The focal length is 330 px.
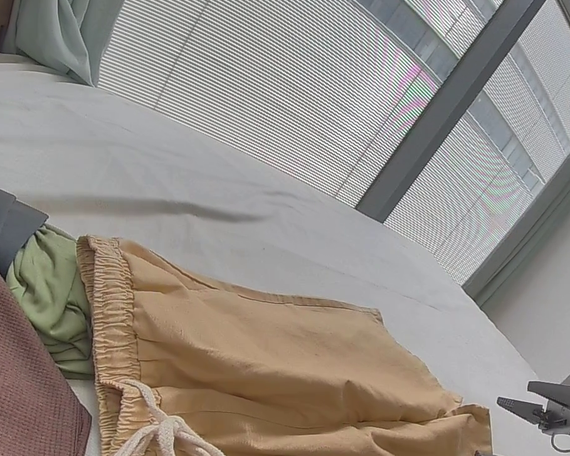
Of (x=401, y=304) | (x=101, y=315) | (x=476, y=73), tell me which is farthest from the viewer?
(x=476, y=73)

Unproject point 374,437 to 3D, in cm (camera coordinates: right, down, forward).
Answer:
(8.1, 19.0, 24.9)

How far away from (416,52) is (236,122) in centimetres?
81.4

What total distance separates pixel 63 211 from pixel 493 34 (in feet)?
5.653

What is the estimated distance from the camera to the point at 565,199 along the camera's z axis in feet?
5.192

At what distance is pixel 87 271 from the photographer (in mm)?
242

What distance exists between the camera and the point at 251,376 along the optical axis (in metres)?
0.220

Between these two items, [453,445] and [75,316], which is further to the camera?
[453,445]

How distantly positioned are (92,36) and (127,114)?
314mm

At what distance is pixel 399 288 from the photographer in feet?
2.522

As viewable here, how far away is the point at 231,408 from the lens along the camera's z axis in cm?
21.5

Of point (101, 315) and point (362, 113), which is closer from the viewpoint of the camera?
point (101, 315)

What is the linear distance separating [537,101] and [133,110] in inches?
72.78

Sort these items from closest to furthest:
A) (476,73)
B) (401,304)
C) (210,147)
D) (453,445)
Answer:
1. (453,445)
2. (401,304)
3. (210,147)
4. (476,73)

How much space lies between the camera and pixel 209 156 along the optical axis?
0.875m

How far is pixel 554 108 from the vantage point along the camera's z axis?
1.460 meters

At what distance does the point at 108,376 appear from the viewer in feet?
0.620

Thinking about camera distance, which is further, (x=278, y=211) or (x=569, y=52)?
(x=569, y=52)

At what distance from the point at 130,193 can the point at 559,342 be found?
2.155 metres

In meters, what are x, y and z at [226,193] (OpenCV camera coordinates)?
(-0.120, -0.073, 0.681)

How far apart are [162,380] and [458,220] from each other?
1803mm

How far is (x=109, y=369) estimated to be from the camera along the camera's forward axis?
19.1cm

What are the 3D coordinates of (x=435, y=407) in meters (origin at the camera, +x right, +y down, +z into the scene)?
(0.186, 0.216, 0.332)
